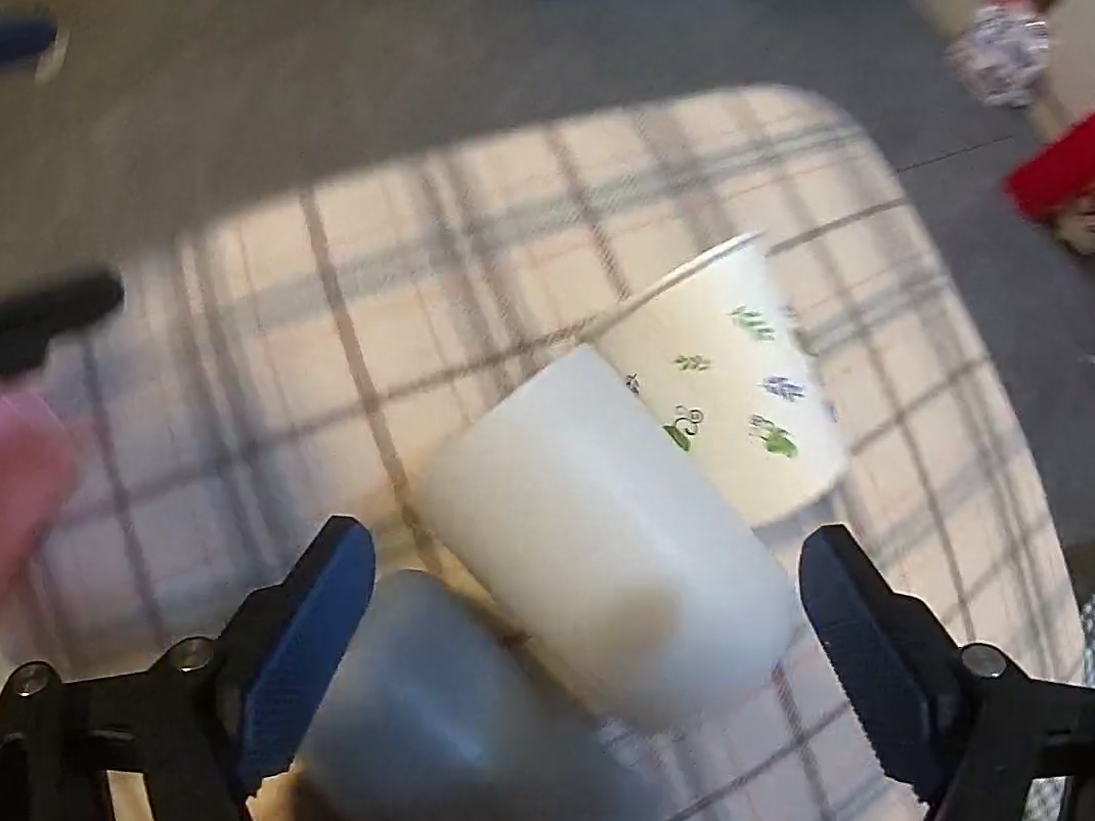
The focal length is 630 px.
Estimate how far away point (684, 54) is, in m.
1.005
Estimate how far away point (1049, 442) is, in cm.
94.8
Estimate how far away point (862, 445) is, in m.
0.247
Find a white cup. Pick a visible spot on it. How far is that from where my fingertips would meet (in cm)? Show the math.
Where the fingertips would meet: pixel (595, 531), depth ≈ 12.9 cm
White cup: pixel (592, 530), depth ≈ 14.6 cm
Forward = object depth - fingertip depth = 14.6 - 12.9 = 1.7 cm
Right of the fingertips ≈ -0.1 cm
Down from the fingertips ≈ 0.5 cm
Distance = √(forward² + right² + down²) = √(1.7² + (-0.1)² + 0.5²) = 1.8 cm
